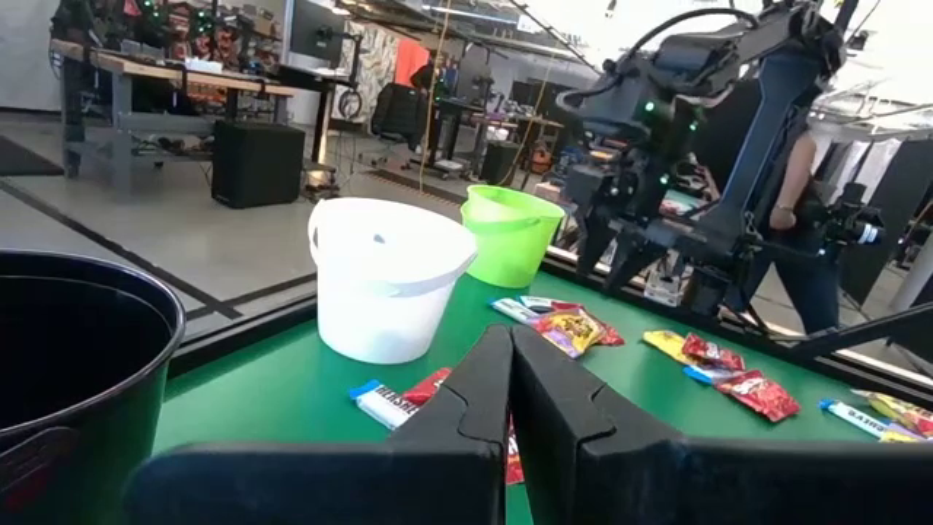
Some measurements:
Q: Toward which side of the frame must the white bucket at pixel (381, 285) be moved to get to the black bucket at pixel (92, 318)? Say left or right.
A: left
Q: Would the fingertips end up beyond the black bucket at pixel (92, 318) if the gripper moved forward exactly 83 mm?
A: no
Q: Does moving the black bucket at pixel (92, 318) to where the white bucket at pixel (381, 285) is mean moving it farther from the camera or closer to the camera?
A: farther
